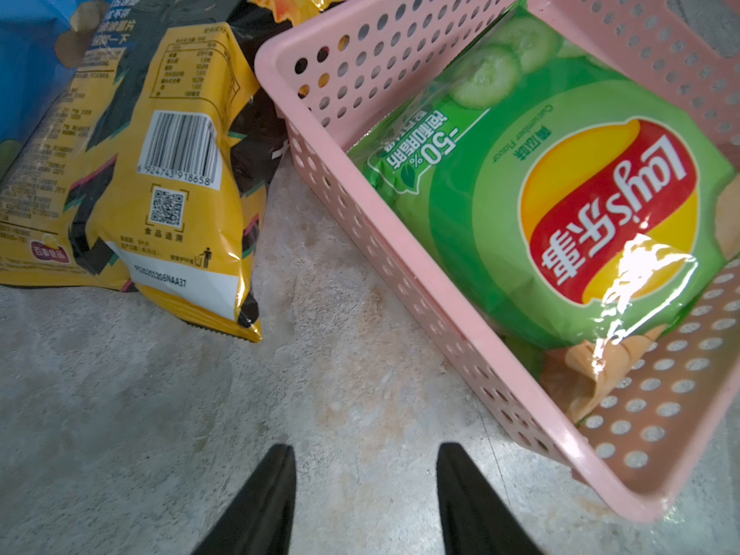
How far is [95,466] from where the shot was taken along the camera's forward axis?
0.535 feet

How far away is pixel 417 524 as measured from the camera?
179 millimetres

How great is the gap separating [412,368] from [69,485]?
196 millimetres

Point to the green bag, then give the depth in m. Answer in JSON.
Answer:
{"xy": [552, 216], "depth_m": 0.149}

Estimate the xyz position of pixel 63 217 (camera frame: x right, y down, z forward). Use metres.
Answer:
(-0.140, -0.026, 0.140)

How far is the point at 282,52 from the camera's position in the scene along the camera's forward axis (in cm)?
15.1

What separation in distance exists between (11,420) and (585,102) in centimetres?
33.9

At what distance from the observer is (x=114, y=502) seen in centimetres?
16.0

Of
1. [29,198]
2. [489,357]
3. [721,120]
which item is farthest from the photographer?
[721,120]

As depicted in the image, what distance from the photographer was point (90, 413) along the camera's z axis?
16.9cm

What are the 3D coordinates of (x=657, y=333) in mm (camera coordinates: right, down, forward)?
(140, 25, 153)

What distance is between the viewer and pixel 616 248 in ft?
0.487

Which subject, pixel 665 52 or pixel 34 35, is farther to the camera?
pixel 665 52

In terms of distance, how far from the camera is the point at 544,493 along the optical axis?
0.193 m

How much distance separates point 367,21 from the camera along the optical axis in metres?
0.178

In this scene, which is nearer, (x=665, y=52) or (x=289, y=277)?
(x=289, y=277)

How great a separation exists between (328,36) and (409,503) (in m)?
0.247

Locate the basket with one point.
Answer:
[408,290]

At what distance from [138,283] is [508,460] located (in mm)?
229
